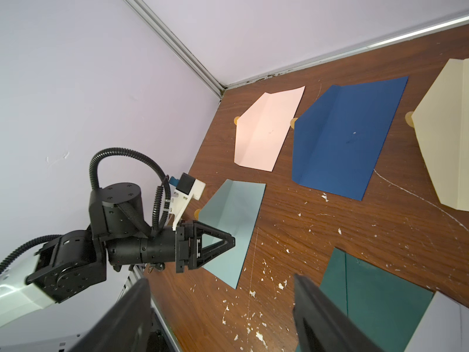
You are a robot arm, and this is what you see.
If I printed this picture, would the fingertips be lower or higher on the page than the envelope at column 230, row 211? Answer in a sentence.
In the picture, the fingertips appear lower than the envelope at column 230, row 211.
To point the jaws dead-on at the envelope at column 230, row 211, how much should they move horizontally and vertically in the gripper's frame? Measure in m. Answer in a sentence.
Aligning the claw with the envelope at column 230, row 211 in the gripper frame takes 0.04m to the right and 0.22m down.
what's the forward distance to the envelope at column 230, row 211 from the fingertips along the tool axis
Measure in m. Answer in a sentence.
For the fingertips to be even with the envelope at column 230, row 211, the arm must advance 0.37m.
